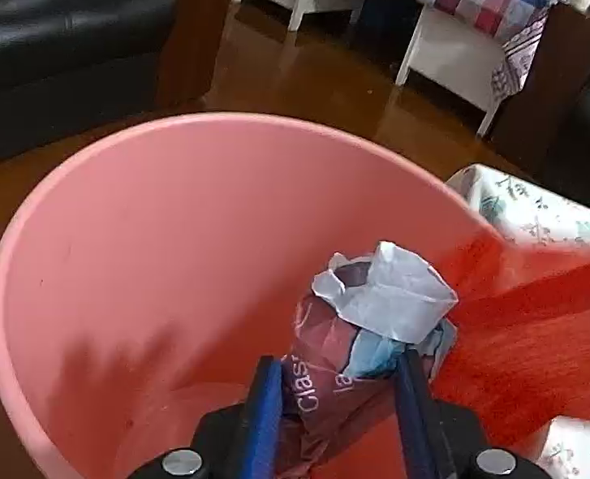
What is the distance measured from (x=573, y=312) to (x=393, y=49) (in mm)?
2055

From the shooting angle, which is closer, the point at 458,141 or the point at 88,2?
the point at 88,2

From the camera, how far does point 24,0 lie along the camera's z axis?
2.575ft

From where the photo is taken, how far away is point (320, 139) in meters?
0.263

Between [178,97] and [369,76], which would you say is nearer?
[178,97]

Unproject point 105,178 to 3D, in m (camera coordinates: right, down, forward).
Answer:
(-0.088, -0.028, 0.219)

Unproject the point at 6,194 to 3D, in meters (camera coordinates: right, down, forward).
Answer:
(-0.574, -0.088, 0.874)

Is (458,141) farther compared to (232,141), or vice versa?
(458,141)

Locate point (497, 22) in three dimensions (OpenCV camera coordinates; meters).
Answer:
(0.606, -0.668, 1.337)

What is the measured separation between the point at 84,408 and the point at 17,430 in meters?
0.120

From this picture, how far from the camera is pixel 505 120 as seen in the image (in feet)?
4.696

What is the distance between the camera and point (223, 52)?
5.213 ft

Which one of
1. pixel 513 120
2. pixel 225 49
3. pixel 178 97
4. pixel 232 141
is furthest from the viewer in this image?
pixel 225 49

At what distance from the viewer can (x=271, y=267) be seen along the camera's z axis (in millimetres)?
315

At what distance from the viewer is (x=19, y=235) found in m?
0.166

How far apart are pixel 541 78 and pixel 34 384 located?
1.478 meters

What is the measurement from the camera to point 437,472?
7.5 cm

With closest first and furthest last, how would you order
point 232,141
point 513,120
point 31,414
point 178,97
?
point 31,414, point 232,141, point 178,97, point 513,120

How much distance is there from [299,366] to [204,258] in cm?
18.0

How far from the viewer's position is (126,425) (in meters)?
0.307

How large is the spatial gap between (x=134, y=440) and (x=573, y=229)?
342mm

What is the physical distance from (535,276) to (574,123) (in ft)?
4.454

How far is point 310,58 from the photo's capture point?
5.651ft
